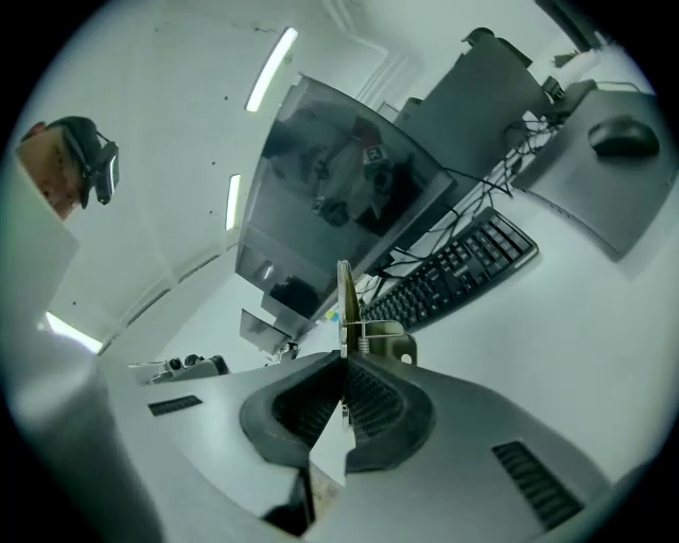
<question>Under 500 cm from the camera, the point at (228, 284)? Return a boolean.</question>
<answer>true</answer>
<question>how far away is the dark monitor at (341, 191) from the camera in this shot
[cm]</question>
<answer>30.0 cm, roughly.</answer>
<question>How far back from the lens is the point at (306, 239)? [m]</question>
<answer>0.389 m, roughly.</answer>
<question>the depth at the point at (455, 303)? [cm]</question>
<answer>About 22.4 cm.</answer>
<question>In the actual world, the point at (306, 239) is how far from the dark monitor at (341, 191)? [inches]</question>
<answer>That's roughly 5.9 in.</answer>
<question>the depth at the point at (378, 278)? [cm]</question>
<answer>55.3 cm or so.</answer>
